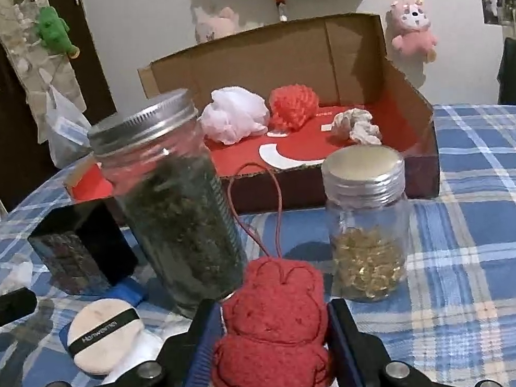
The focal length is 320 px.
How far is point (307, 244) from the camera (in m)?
0.227
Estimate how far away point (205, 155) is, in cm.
15.7
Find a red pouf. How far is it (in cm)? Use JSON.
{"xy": [295, 104], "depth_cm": 38.7}
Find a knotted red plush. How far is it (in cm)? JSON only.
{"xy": [272, 363], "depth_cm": 9.3}
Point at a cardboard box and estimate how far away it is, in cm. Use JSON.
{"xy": [332, 55], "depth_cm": 40.1}
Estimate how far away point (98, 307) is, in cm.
18.6
